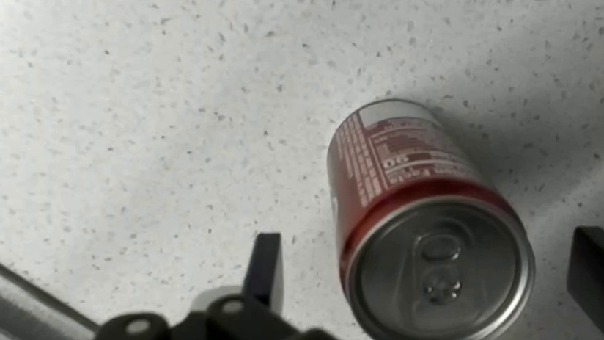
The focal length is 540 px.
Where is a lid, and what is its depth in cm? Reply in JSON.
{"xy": [440, 282], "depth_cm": 15.3}
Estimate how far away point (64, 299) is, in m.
0.273
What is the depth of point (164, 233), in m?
0.258
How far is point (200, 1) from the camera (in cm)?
21.5
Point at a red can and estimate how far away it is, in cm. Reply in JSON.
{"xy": [433, 243], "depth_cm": 14.9}
